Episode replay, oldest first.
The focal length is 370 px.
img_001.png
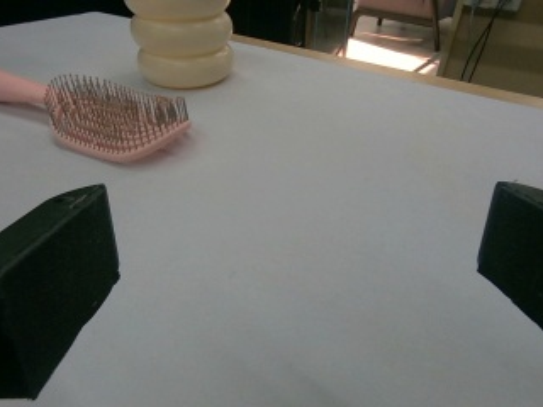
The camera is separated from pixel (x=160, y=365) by 5.7 inches.
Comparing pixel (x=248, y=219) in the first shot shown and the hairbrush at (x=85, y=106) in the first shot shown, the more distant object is the hairbrush at (x=85, y=106) in the first shot shown.
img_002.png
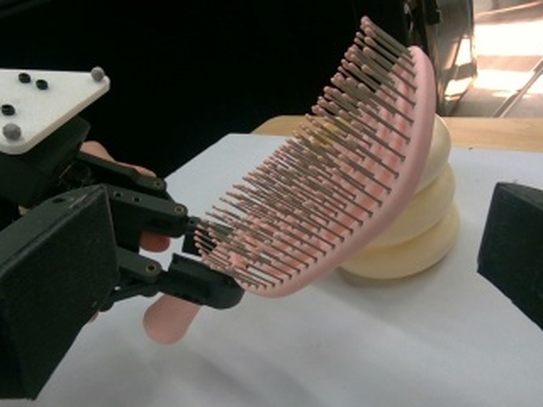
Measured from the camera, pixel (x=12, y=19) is 35.7 inches away.
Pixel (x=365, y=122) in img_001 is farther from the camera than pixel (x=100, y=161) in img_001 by 2.1 inches.
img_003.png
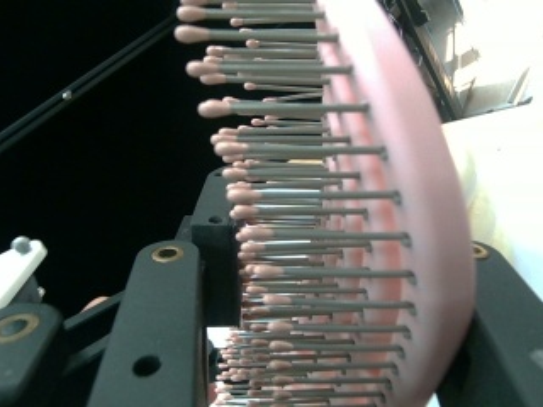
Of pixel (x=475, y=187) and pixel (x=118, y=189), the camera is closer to pixel (x=475, y=187).
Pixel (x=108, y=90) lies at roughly 43.3 inches from the camera.
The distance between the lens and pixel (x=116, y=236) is 44.7 inches.
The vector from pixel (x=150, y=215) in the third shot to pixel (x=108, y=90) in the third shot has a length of 15.9 inches.
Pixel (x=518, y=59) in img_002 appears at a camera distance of 83.1 inches.
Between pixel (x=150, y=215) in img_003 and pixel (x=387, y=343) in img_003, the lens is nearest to pixel (x=387, y=343) in img_003.
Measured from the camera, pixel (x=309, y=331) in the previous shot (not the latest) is 10.1 inches away.
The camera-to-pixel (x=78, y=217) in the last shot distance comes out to 42.3 inches.
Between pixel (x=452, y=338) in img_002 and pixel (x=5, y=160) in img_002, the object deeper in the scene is pixel (x=452, y=338) in img_002.
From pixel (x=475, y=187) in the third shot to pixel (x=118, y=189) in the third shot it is 43.3 inches.
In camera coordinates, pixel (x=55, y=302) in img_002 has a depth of 2.6 inches.
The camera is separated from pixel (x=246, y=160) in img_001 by 10.7 inches.
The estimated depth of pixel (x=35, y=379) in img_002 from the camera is 2.4 inches.
